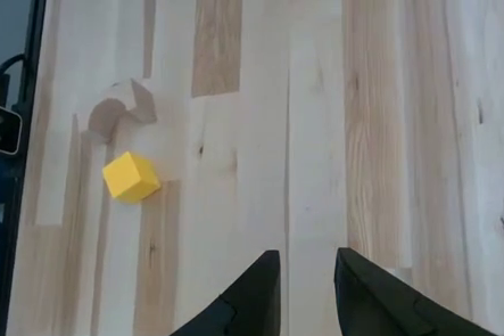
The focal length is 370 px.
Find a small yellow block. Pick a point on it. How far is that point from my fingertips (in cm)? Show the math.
Where the fingertips would meet: at (307, 266), depth ≈ 10.9 cm
Small yellow block: at (129, 175), depth ≈ 29.8 cm
Forward = object depth - fingertip depth = 29.8 - 10.9 = 18.9 cm
Right of the fingertips ≈ -12.5 cm
Down from the fingertips ≈ -4.0 cm
Distance = sqrt(forward^2 + right^2 + down^2) = sqrt(18.9^2 + (-12.5)^2 + (-4.0)^2) = 23.0 cm
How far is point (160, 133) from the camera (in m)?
0.332
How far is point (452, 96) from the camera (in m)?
0.264
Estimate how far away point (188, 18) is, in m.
0.345
